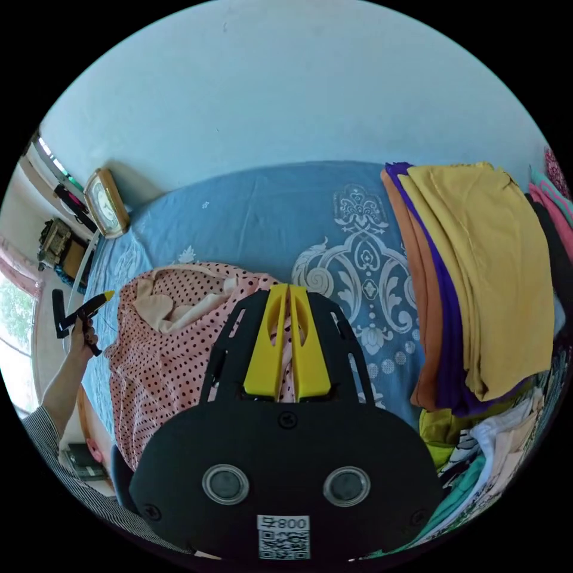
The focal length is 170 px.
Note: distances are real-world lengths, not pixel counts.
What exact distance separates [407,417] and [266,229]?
46.7 centimetres

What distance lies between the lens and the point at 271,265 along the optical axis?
0.336 meters

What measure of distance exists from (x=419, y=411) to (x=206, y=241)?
1.949 ft

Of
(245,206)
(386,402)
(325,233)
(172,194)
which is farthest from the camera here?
(172,194)

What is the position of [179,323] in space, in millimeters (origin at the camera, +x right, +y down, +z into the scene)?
(-249, 72, 330)

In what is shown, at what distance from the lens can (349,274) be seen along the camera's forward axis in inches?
11.57

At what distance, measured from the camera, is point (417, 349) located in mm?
225

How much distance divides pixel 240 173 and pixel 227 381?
0.622m

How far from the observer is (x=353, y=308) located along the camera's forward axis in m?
0.274

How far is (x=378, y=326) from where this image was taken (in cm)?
25.4

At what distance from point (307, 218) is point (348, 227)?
0.307 ft

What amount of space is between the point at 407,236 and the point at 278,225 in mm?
271

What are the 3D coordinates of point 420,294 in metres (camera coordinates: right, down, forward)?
(0.204, 0.004, 0.214)

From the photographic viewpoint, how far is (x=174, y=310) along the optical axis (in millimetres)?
360

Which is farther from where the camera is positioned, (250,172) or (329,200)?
(250,172)

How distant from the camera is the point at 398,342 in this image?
238 millimetres

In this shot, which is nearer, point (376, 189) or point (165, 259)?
point (376, 189)

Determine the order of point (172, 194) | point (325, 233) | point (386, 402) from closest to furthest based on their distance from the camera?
point (386, 402) → point (325, 233) → point (172, 194)

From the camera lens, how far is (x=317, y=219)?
1.140 feet

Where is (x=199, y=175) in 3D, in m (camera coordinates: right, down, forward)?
(-0.367, -0.472, 0.525)

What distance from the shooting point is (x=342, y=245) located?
1.038ft

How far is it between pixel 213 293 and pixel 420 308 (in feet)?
1.233
